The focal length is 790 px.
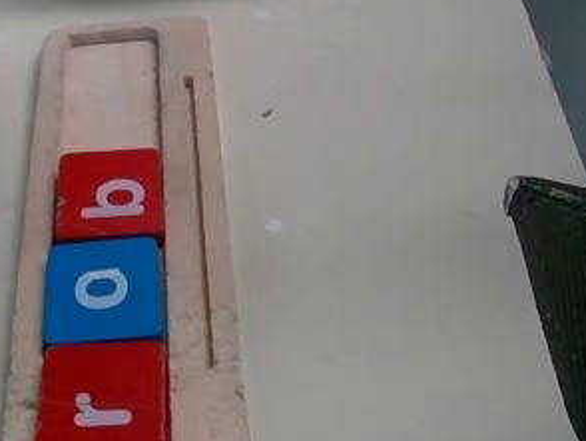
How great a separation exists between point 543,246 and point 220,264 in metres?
0.13

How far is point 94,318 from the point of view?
203 mm

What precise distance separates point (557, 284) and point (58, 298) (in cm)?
14.3

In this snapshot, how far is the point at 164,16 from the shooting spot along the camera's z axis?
0.28 metres

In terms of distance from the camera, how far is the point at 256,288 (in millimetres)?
224

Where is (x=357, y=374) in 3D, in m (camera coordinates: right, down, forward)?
(0.015, 0.039, 0.210)

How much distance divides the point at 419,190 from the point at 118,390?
0.360 ft

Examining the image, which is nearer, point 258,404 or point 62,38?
point 258,404

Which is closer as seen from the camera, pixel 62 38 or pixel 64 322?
pixel 64 322

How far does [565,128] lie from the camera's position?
0.27 m

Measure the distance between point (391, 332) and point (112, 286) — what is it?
0.07 metres

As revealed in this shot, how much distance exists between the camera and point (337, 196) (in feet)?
0.80

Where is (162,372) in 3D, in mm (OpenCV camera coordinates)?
(-33, 37, 197)

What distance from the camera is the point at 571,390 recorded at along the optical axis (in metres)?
0.10

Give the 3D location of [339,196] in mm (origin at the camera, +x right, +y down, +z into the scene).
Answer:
(13, -7, 245)

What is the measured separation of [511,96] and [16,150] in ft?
0.54

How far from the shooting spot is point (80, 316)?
203 mm

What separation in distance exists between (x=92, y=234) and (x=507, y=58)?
6.27 inches

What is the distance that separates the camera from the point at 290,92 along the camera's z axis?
0.27 m

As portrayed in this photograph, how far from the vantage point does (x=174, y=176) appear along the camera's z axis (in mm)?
241

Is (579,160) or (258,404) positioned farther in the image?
(579,160)
